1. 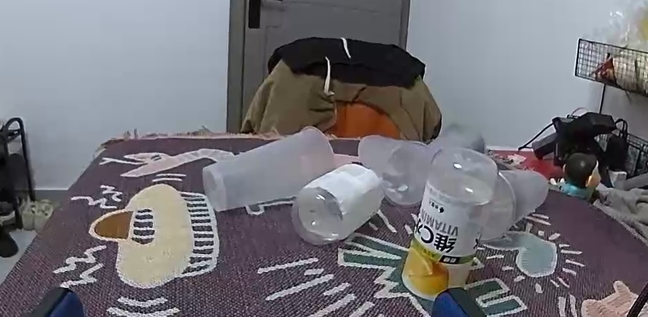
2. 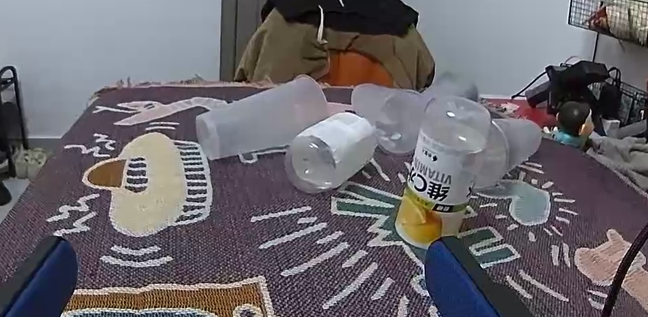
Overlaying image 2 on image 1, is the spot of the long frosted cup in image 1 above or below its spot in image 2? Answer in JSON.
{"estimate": "below"}
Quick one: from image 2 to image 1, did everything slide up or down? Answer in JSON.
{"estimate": "down"}
